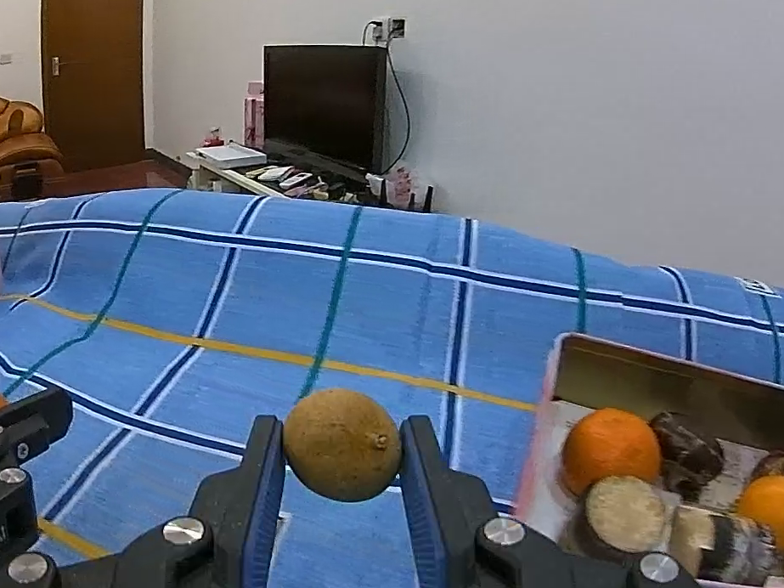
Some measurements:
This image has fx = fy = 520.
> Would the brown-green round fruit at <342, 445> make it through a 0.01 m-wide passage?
no
